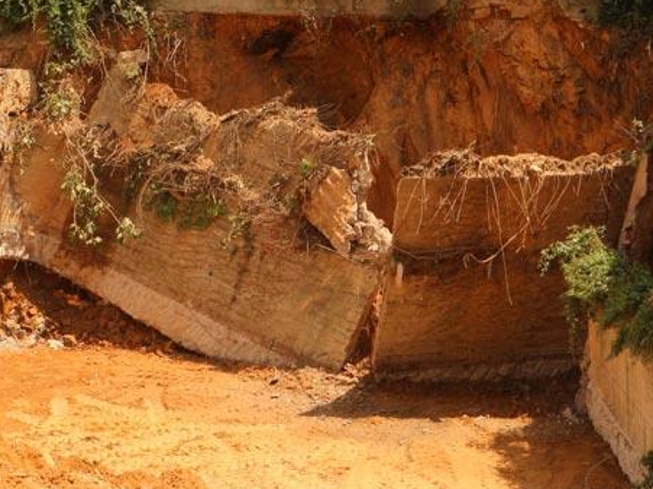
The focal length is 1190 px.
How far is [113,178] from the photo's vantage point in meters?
15.9

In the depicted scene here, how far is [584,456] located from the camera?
11.2m

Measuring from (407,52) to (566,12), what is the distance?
2.50 meters

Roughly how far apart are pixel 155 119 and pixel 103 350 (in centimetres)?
311

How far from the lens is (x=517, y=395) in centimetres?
1318

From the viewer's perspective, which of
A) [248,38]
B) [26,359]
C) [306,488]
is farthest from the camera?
[248,38]

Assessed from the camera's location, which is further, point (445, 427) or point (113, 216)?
point (113, 216)

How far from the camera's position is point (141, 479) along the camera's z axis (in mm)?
10013

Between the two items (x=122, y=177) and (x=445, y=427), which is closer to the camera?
(x=445, y=427)

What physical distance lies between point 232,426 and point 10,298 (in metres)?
4.74

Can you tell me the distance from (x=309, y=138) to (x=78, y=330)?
415 cm

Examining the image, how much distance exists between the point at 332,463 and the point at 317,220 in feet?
12.1

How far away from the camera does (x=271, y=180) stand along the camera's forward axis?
1472 centimetres

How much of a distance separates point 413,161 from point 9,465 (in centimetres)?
988

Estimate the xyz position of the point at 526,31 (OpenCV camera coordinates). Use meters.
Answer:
(2.92, -3.12, 17.41)

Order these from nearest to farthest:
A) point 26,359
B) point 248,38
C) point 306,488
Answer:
point 306,488 < point 26,359 < point 248,38

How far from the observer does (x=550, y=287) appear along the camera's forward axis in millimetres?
12929

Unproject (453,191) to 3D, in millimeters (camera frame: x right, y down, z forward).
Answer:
(1305, -541, 12207)

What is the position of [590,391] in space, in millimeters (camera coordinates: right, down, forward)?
(2660, 1483, 12067)

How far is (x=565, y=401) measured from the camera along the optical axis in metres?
12.9

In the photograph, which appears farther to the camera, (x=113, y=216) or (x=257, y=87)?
(x=257, y=87)

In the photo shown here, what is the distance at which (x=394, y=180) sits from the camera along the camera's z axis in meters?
17.7

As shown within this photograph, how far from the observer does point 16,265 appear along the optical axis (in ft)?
52.6
